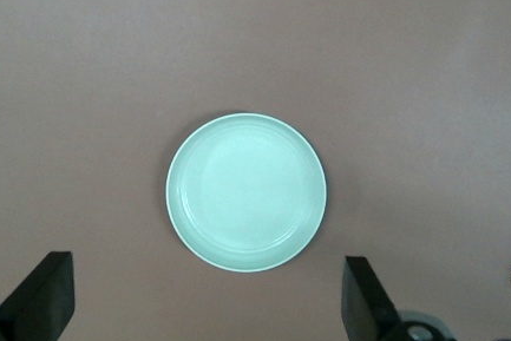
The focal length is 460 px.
Q: Looking at this photo, what's the depth of the green plate at (247, 185)?
[A] 12.8 in [B] 23.3 in
A: B
Q: What does the green plate at (247, 185) measure across?
[A] 2.5 in [B] 7.9 in [C] 3.7 in [D] 5.4 in
A: B
